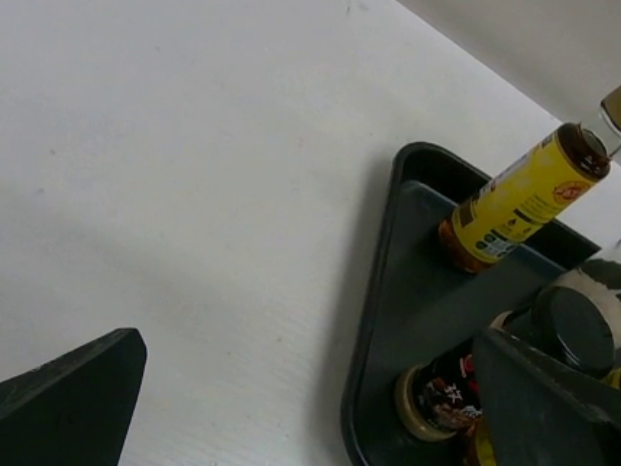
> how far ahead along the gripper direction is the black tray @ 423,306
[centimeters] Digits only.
12.1
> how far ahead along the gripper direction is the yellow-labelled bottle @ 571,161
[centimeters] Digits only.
15.2
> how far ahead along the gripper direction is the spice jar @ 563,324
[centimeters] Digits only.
4.1
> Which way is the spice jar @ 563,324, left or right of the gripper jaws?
right
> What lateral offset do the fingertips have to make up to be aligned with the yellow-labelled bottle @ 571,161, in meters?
right by 0.134
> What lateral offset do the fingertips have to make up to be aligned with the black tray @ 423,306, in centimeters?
right by 6.5
